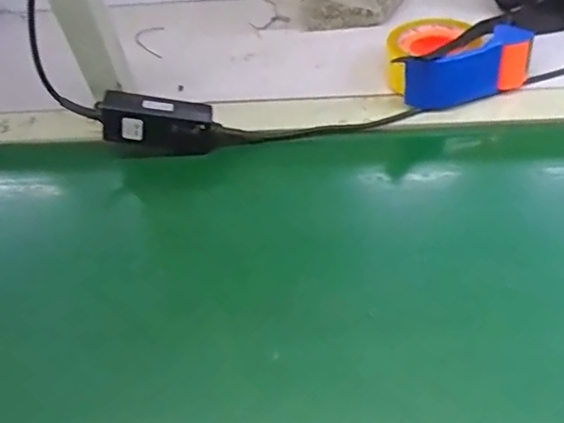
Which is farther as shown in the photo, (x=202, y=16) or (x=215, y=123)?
(x=202, y=16)

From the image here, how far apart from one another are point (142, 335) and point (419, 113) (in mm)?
465

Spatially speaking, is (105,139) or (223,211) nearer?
(105,139)

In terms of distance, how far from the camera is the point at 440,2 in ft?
2.630

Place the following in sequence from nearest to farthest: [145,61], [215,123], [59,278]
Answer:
[215,123]
[59,278]
[145,61]

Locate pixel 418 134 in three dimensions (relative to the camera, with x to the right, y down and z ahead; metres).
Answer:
(0.162, -0.092, 0.670)

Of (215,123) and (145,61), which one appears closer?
(215,123)

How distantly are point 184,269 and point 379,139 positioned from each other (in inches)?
12.19

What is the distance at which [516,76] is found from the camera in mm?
635

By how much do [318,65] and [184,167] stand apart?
20.6cm

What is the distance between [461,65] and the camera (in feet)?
2.017

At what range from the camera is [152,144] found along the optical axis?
2.084 ft

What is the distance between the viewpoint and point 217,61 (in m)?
0.761

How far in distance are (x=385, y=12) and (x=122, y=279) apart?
0.504 metres

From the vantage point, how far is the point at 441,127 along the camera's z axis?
668mm

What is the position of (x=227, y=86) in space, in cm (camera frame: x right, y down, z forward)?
(-7.0, -16.0, 72.8)

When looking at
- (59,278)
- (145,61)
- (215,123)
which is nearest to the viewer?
(215,123)

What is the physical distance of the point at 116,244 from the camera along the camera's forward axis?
0.720 meters

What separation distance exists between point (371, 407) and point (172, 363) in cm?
32.0

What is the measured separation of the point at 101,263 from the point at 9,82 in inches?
12.99

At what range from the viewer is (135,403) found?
2.600ft

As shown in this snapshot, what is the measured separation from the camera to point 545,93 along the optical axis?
0.643 meters

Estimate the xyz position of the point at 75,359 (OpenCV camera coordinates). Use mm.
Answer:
(-266, 191, 738)
